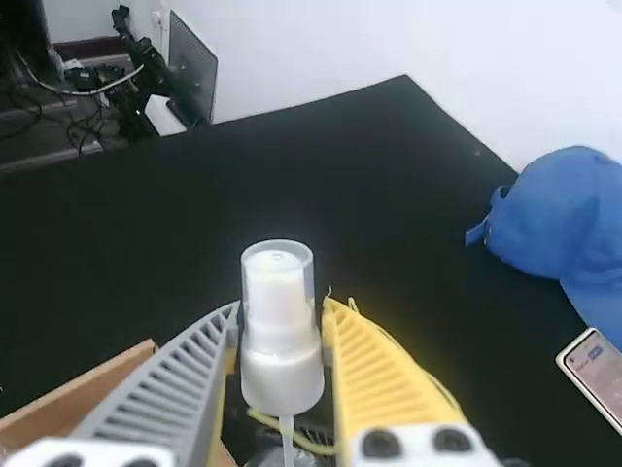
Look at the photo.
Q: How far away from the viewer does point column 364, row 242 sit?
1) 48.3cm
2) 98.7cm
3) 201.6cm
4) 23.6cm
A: 1
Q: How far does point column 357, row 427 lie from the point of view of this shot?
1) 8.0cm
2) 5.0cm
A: 1
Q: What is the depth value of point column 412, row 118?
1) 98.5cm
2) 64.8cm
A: 2
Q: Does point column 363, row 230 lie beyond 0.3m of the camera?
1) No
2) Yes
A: 2
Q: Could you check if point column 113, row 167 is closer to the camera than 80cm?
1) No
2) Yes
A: 2
